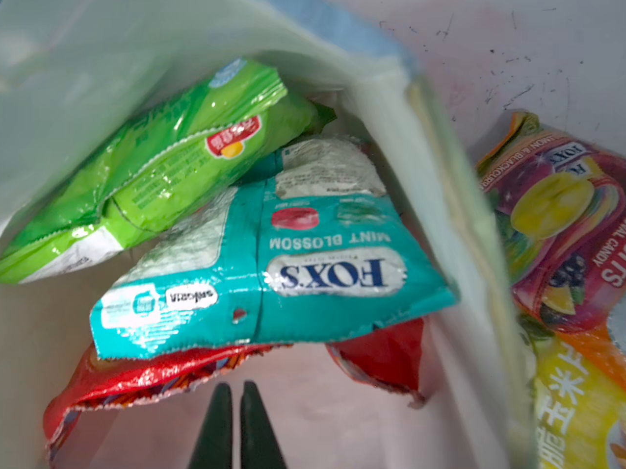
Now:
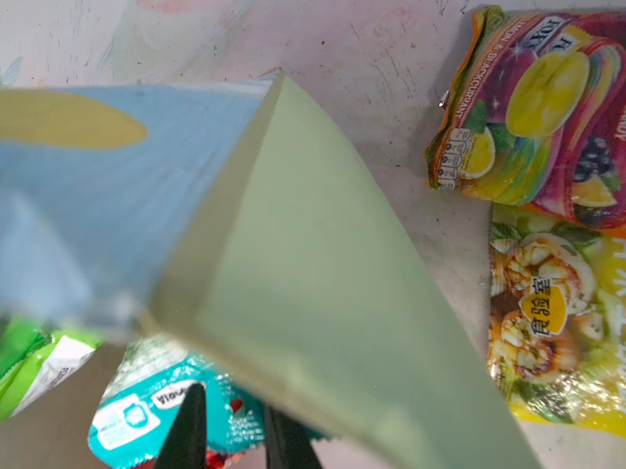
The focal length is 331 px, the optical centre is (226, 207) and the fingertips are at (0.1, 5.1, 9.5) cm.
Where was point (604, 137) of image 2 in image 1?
[584, 258]
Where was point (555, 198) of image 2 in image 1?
[528, 292]
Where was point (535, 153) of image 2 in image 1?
[526, 250]
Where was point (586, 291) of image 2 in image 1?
[527, 376]
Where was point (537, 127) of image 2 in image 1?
[535, 229]
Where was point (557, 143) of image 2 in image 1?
[546, 248]
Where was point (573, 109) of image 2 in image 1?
[568, 225]
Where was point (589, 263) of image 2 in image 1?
[536, 355]
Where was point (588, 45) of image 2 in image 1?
[597, 178]
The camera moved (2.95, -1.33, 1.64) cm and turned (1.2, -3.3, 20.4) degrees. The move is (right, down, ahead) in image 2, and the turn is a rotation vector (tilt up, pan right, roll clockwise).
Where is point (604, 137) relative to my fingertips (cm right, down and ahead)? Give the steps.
In image 1: (584, 258)
Lens distortion: small, but non-square pixels can throw off triangulation
Depth ≈ 17.6 cm
Right of the camera ≈ 20.2 cm
Down from the camera ≈ -3.5 cm
From the fingertips = (right, down, depth) − fingertips = (20.2, -3.5, 17.6) − (0.1, 5.1, 9.5) = (20.1, -8.6, 8.1) cm
Between the fingers? no
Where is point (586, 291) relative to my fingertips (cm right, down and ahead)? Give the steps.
In image 1: (527, 376)
Lens distortion: small, but non-square pixels can throw off triangulation
Depth ≈ 18.2 cm
Right of the camera ≈ 19.9 cm
Down from the camera ≈ 4.3 cm
From the fingertips = (right, down, depth) − fingertips = (19.9, 4.3, 18.2) − (0.1, 5.1, 9.5) = (19.8, -0.8, 8.7) cm
Between the fingers? no
